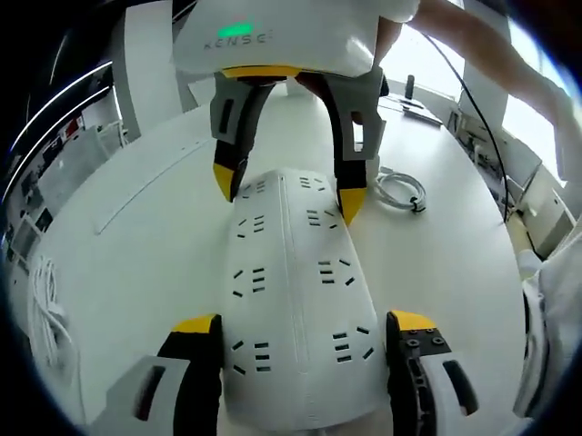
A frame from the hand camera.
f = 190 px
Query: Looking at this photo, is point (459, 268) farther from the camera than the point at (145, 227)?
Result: no
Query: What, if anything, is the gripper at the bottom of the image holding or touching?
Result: It is holding a long white object marked with short black dashes.
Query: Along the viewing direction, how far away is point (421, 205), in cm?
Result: ~18.8 centimeters
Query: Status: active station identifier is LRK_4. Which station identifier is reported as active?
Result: The active station identifier is LRK_4.
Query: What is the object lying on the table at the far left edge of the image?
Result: A bundle of white cable
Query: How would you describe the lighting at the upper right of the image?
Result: The upper right is very bright and appears overexposed.
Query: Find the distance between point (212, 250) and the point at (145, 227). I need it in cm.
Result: ~11.6 centimeters
